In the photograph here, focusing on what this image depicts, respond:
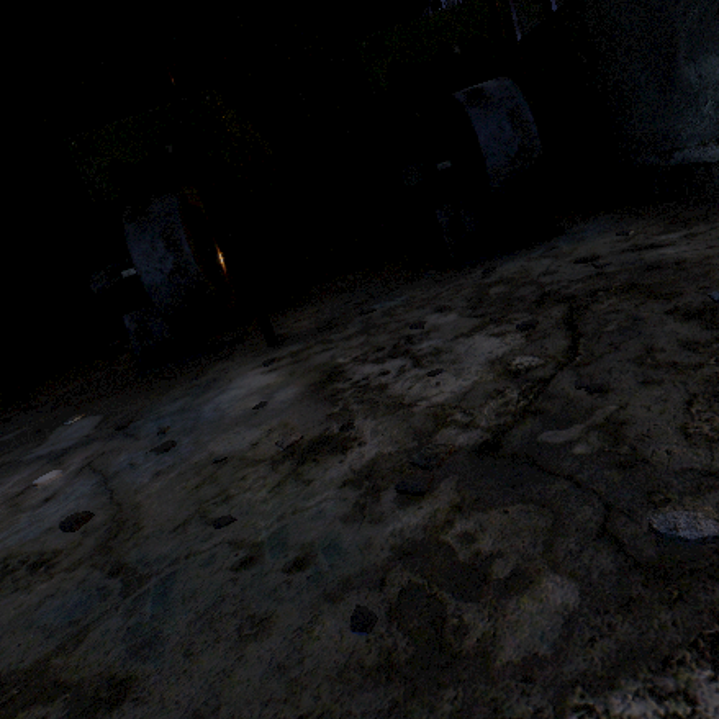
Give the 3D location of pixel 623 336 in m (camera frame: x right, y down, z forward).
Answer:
(1.55, -0.14, 3.03)

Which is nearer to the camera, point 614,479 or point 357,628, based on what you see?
point 357,628

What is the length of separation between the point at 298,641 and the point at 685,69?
6.33 metres

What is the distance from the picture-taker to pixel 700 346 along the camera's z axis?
2.63m

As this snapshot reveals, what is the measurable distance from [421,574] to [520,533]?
0.37 meters

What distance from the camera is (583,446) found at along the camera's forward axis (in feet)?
7.21

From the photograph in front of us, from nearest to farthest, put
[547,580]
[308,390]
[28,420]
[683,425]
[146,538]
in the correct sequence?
[547,580], [683,425], [146,538], [308,390], [28,420]

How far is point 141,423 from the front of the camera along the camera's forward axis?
15.1 ft

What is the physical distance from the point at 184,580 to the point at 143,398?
3448 millimetres

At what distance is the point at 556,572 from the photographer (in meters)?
1.66

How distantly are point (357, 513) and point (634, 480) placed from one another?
1.10m

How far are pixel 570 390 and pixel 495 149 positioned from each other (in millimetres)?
3830

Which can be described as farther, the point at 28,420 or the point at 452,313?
the point at 28,420

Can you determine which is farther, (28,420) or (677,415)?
(28,420)

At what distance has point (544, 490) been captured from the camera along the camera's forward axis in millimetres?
2025

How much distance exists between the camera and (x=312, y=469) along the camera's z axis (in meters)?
2.81

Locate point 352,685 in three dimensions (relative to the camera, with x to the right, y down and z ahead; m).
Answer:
(-0.02, 0.92, 1.54)

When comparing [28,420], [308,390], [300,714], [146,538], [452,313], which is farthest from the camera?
[28,420]

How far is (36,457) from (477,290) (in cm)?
424

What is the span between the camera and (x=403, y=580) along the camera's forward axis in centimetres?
185

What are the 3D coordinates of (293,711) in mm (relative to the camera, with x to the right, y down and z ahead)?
(-182, 985, 1529)

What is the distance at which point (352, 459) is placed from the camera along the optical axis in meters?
2.76

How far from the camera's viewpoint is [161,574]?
2.38 meters
